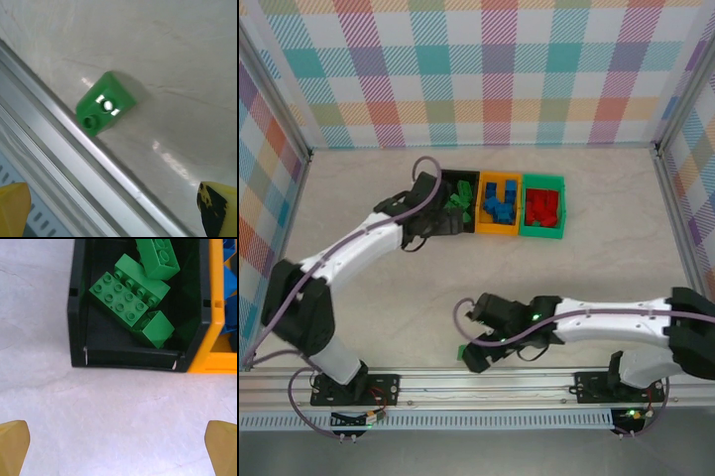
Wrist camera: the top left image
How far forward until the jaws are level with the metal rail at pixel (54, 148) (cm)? 7.5 cm
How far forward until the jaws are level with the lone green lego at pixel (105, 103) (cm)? 4.5 cm
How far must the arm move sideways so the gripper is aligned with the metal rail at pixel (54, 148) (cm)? 5.2 cm to the left
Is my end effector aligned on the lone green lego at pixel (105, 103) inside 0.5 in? no
